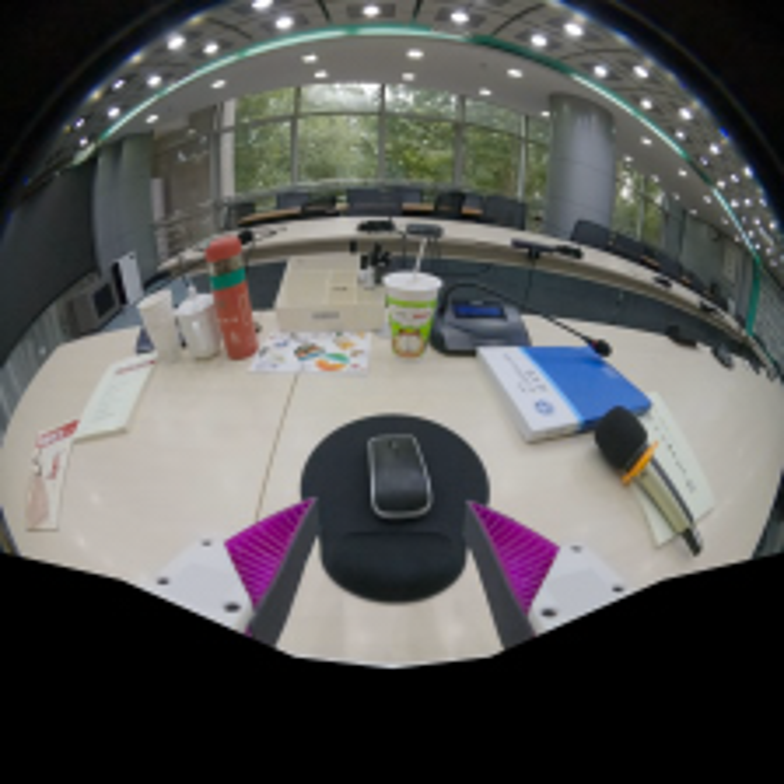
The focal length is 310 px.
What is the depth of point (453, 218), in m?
2.593
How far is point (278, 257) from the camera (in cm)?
149.6
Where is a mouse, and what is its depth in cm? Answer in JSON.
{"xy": [397, 470], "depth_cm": 31.2}
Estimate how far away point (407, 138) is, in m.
3.696
